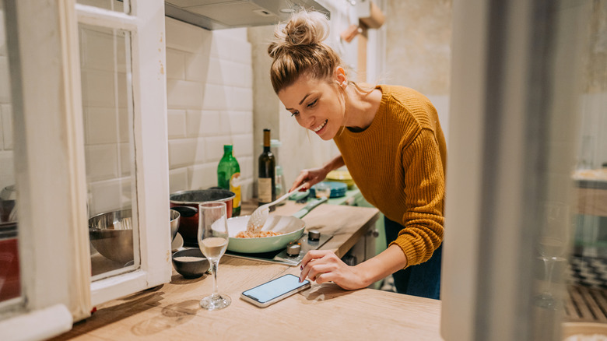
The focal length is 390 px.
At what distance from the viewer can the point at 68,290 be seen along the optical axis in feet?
2.15

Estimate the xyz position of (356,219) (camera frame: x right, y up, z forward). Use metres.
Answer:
(0.23, -0.21, 1.67)

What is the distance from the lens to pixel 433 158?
113 cm

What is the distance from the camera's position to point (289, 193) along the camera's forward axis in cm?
154

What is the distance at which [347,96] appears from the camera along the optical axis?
137cm

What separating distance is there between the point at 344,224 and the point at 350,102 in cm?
51

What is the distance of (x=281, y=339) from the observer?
0.74 m

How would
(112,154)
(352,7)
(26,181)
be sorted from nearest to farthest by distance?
(26,181), (112,154), (352,7)

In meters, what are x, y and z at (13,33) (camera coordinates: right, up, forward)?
(-0.43, 0.20, 0.58)

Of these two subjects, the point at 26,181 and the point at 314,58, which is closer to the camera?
the point at 26,181

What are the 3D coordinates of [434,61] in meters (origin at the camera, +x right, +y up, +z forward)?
(1.31, 1.08, 3.87)

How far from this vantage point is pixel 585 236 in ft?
1.13

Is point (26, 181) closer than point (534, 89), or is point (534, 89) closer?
point (534, 89)

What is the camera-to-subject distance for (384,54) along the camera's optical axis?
405 cm

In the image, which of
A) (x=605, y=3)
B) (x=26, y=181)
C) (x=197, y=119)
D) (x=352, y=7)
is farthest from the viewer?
(x=352, y=7)

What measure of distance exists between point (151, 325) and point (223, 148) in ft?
3.82

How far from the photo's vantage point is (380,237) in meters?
2.49

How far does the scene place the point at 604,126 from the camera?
1.10ft

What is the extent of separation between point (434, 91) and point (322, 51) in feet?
9.57

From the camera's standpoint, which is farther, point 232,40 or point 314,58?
point 232,40

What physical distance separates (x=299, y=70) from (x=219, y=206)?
57 cm

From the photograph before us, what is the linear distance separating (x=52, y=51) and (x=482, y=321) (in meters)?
0.70

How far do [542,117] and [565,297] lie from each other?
171 millimetres
